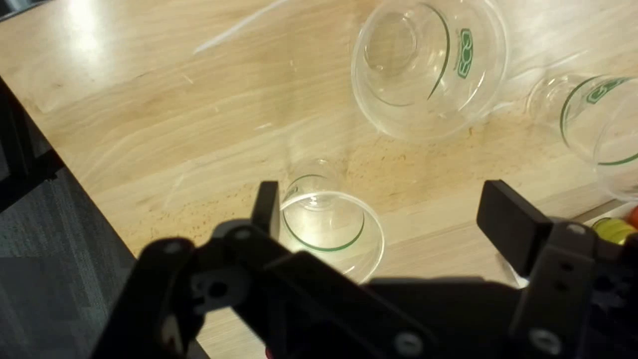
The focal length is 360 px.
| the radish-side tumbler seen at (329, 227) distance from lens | 386 millimeters |
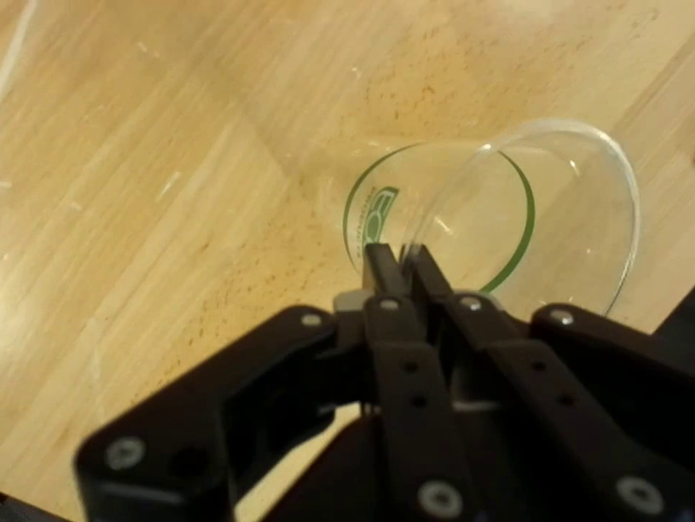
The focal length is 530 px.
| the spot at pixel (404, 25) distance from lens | 262 millimeters |
